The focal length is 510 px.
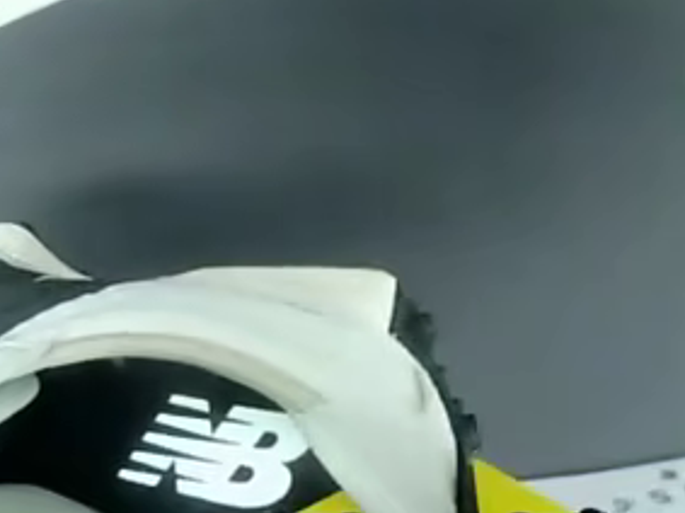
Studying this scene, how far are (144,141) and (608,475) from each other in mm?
385

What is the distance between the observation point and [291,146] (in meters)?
0.30

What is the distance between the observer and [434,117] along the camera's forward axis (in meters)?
0.28

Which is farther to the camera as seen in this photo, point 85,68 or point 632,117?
point 85,68

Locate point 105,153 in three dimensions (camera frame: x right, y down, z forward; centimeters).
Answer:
(-17.1, -7.2, 33.2)

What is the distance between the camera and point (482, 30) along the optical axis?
0.885 feet

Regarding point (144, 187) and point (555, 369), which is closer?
point (555, 369)

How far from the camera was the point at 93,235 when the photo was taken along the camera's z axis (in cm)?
34.4

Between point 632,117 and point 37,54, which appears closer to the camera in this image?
point 632,117

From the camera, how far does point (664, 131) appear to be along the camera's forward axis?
0.839ft

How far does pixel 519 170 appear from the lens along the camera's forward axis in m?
0.28

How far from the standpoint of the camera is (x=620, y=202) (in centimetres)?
26.9

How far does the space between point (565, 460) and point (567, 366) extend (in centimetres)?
7.1

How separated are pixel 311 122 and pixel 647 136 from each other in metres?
0.20

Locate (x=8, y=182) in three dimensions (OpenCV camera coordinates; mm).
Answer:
(-282, -61, 357)

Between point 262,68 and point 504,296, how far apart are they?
0.666 ft

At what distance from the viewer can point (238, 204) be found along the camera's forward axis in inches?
12.46

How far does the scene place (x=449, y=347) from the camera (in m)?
0.30

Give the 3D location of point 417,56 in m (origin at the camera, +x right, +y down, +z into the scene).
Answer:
(0.040, -0.117, 0.280)

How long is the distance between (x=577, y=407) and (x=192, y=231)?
0.28 m

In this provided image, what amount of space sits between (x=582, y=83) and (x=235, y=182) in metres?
0.22
